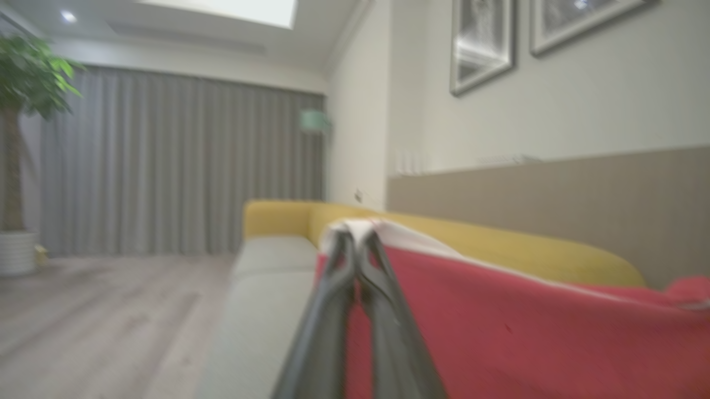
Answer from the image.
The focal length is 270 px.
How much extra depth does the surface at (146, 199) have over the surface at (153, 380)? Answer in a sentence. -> The surface at (146, 199) is farther by 1.98 m.
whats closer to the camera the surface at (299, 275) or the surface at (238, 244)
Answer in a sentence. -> The closer one is the surface at (299, 275).
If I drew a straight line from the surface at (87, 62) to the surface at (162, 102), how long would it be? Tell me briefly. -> Approximately 0.79 m.
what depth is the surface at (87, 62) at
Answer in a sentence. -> I'd say 2.72 m.
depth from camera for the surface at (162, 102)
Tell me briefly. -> Somewhere near 3.02 m.
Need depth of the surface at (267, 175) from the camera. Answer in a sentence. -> It's about 3.48 m away.
